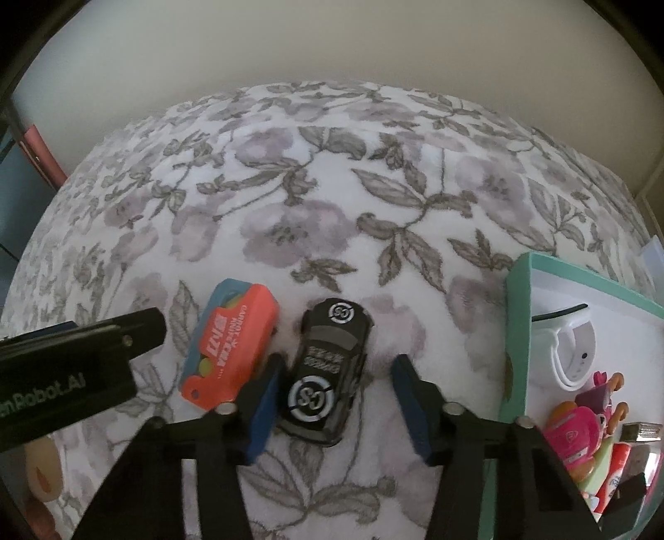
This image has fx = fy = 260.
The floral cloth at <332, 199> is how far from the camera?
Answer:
17.0 centimeters.
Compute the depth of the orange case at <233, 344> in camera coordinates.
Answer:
11.2 centimeters.
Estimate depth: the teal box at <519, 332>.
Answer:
10.4 centimeters.
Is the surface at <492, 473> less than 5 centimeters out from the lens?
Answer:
No.
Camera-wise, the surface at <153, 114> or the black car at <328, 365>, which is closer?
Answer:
The black car at <328, 365>.
